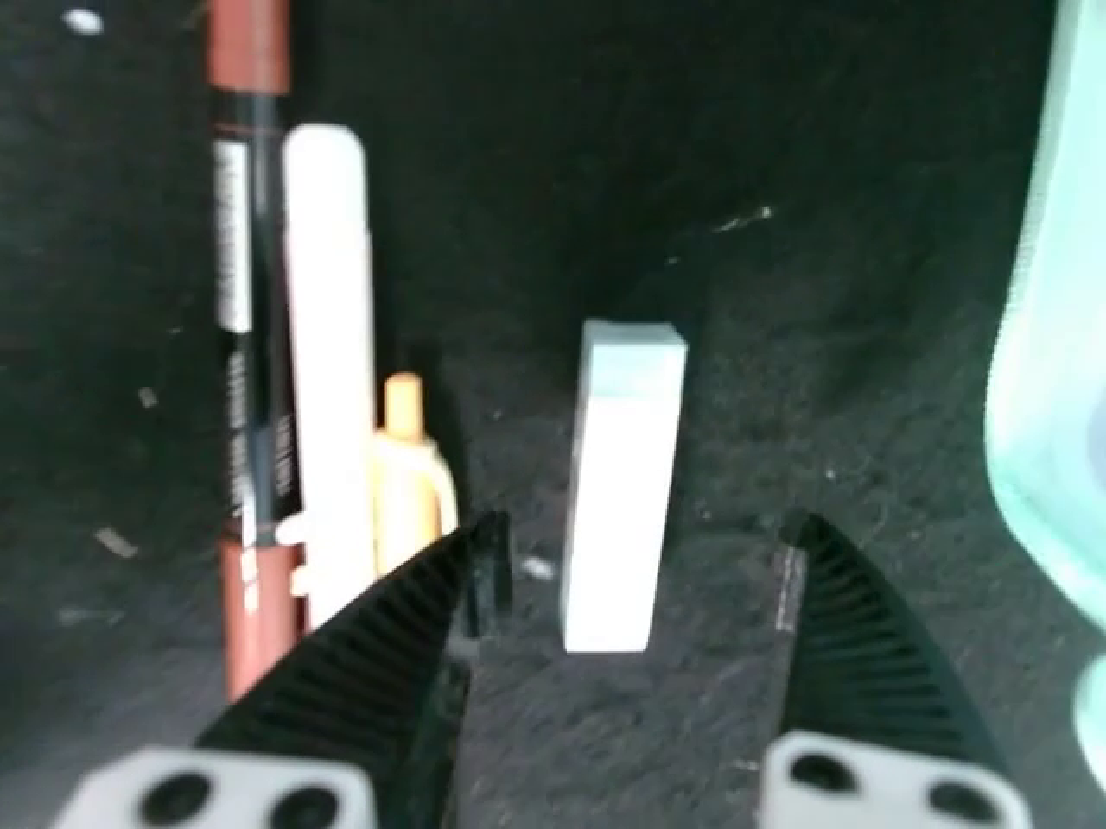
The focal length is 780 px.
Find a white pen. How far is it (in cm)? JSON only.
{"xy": [325, 327], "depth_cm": 13.4}
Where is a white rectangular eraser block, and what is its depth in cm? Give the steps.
Pixel: (619, 484)
Edge pixels: (607, 652), (636, 323)
Size in pixels = √((636 − 607)² + (652 − 323)²) = 330 px
Actual size ≈ 6.7 cm
Distance from the camera = focal length × actual size / size in pixels = 780 × 6.7 / 330 = 15.8 cm
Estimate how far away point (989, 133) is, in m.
0.14
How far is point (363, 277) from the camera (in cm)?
13.3
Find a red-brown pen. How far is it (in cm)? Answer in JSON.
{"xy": [242, 259], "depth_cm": 13.0}
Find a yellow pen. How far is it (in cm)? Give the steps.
Pixel: (403, 467)
Edge pixels: (372, 474), (449, 471)
Size in pixels = √((449 − 372)² + (474 − 471)²) = 77 px
Actual size ≈ 1.4 cm
Distance from the camera = focal length × actual size / size in pixels = 780 × 1.4 / 77 = 14.2 cm
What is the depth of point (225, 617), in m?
0.15
